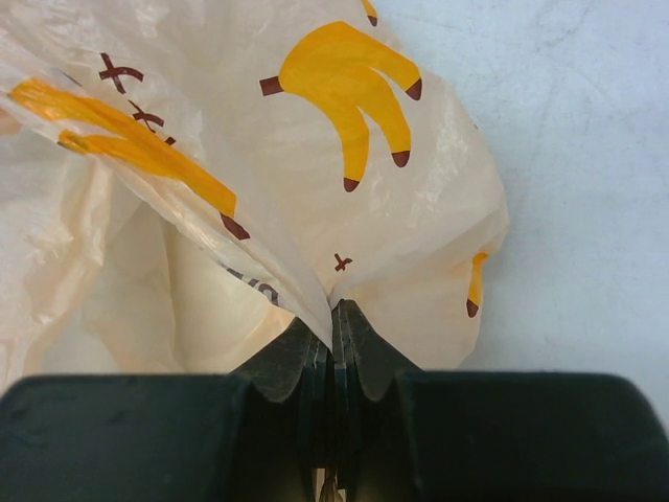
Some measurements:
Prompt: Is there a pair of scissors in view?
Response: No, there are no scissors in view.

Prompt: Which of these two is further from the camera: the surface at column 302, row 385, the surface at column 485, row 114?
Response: the surface at column 485, row 114

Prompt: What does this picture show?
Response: A dark gripper is pinching a thin, pale plastic bag printed with yellow bananas and small brown marks, above a plain light surface.

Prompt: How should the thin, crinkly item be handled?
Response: Grip a gathered fold of it and move it slowly so it doesn't tear or slip.

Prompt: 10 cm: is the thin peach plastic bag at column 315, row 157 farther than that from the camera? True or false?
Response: true

